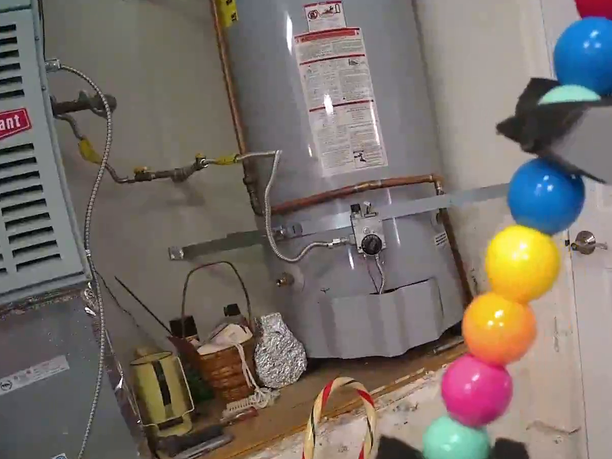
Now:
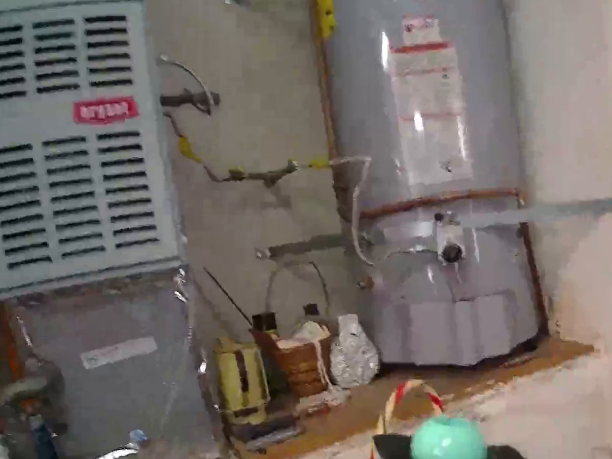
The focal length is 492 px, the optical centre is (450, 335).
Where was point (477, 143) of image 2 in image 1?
[390, 130]
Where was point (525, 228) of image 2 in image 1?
[444, 214]
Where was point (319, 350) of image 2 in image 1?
[242, 353]
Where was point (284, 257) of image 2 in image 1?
[199, 258]
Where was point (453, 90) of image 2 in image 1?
[362, 77]
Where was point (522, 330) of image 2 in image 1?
[447, 316]
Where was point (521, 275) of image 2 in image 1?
[444, 261]
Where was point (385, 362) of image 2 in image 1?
[311, 358]
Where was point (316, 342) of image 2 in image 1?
[238, 344]
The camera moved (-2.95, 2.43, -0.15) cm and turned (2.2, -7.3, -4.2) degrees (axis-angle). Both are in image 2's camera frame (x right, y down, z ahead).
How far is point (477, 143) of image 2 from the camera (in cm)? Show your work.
Same point in image 1: (390, 130)
Lens distortion: small
With the camera's turn undone = (390, 130) rotated by (-2.2, 7.3, 4.2) degrees = (468, 151)
Shift in x = 468 − 477 = -9 px, too small to triangulate
Depth by eye ≈ 140.6 cm
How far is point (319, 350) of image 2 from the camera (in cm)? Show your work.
Same point in image 1: (242, 353)
Lens distortion: small
With the camera's turn undone = (242, 353) rotated by (-2.2, 7.3, 4.2) degrees = (311, 358)
Shift in x = 311 − 319 = -8 px, too small to triangulate
Depth by eye ≈ 136.9 cm
